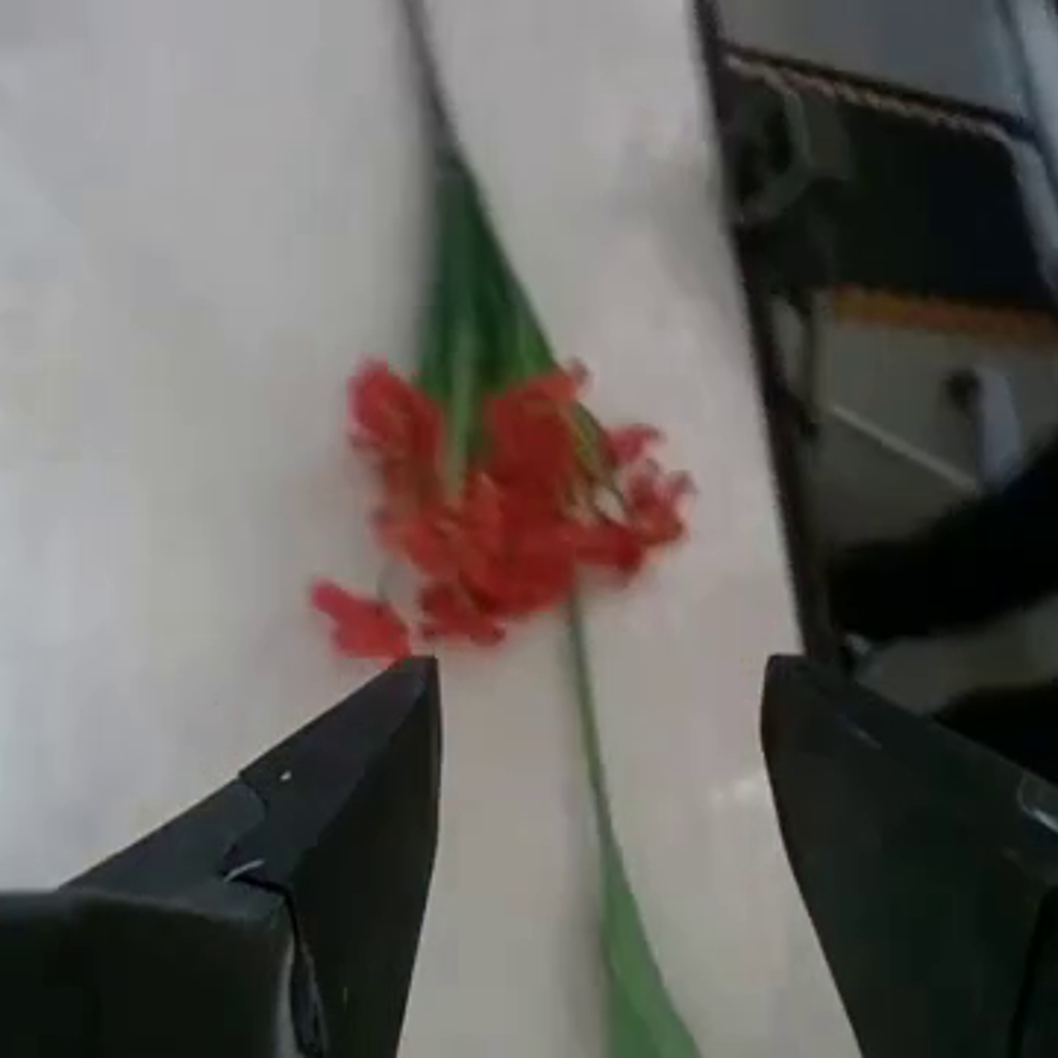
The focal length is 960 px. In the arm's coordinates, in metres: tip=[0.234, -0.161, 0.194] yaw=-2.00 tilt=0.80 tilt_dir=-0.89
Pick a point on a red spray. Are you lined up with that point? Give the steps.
Red spray: pixel (506, 506)
Where the gripper would land if it went straight down: (275, 812)
Offset right in the image ≈ 0.057 m
Offset up in the image ≈ 0.092 m
Image right, in the arm's axes = (cos(yaw), sin(yaw)) = (cos(-2.00), sin(-2.00)) = (-0.416, -0.909)
Image up, in the arm's axes = (-sin(yaw), cos(yaw)) = (0.909, -0.416)
Move = offset right × image right + offset up × image up = 0.057 × (-0.416, -0.909) + 0.092 × (0.909, -0.416) = (0.060, -0.090) m
Goal = tip + move = (0.234, -0.161) + (0.060, -0.090) = (0.294, -0.251) m
Distance to move = √(0.060² + (-0.090)²) = 0.108 m
Lined up (within 0.02 m)? 0.108 ≥ 0.02, so no
